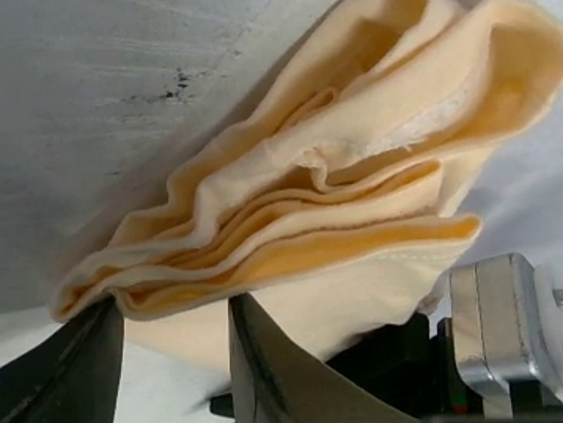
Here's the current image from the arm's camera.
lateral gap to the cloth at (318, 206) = 3 centimetres to the right
